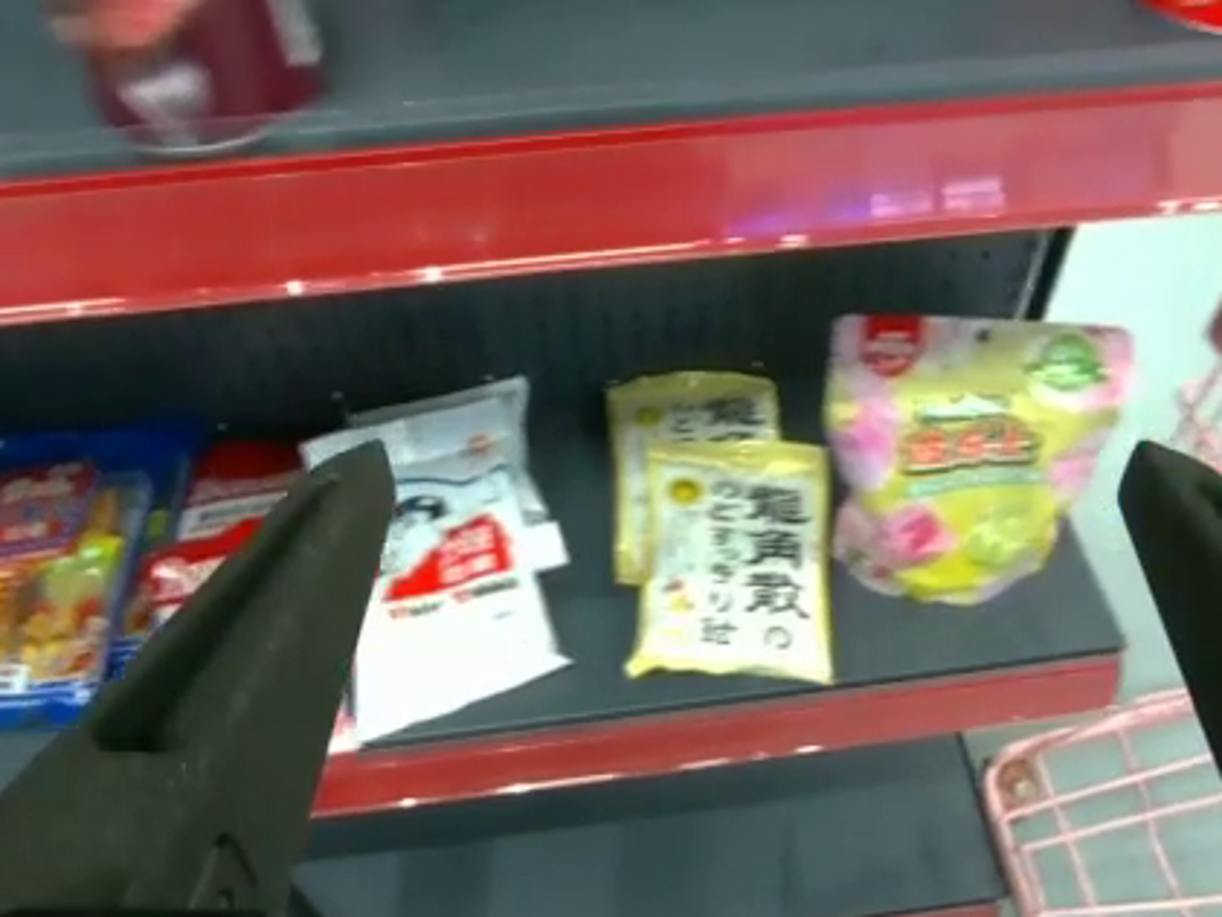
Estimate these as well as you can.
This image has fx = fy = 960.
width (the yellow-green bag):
0.158 metres
